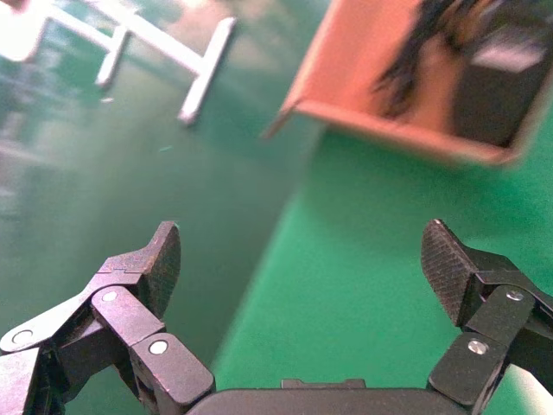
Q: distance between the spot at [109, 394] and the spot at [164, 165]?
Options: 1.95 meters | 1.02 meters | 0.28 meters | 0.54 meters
1.02 meters
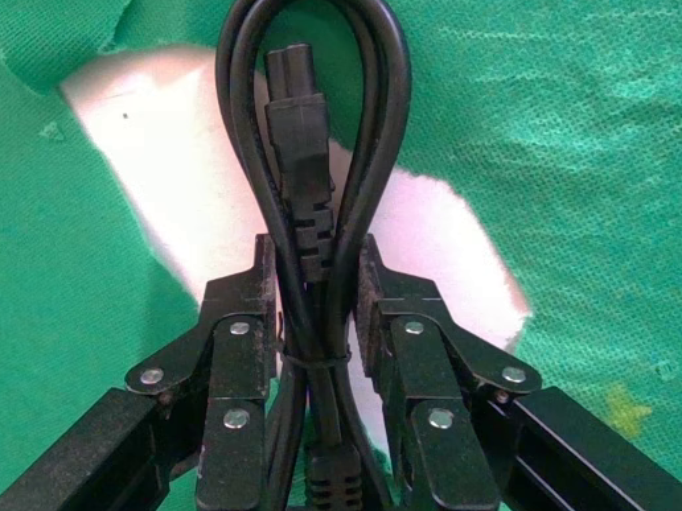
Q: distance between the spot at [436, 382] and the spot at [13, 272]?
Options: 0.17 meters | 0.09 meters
0.17 meters
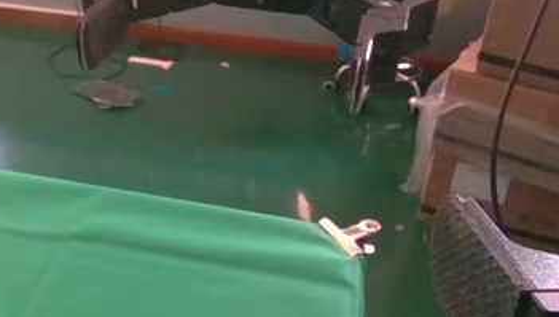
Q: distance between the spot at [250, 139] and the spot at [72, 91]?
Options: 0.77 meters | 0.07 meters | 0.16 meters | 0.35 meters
0.77 meters
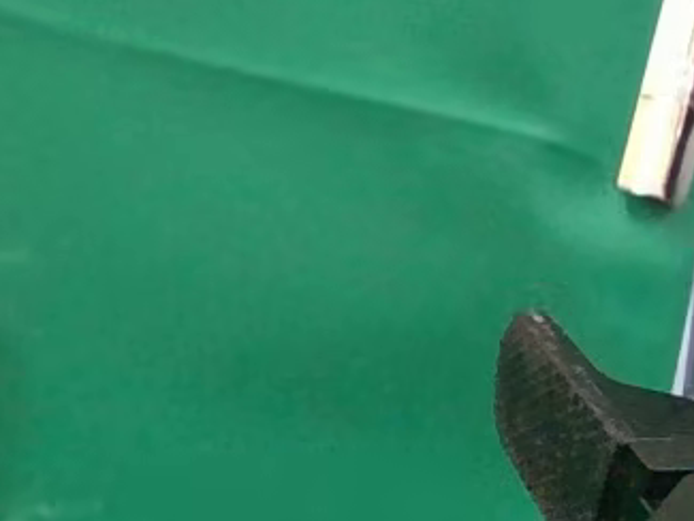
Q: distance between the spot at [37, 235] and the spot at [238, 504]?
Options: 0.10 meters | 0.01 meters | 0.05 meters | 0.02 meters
0.10 meters
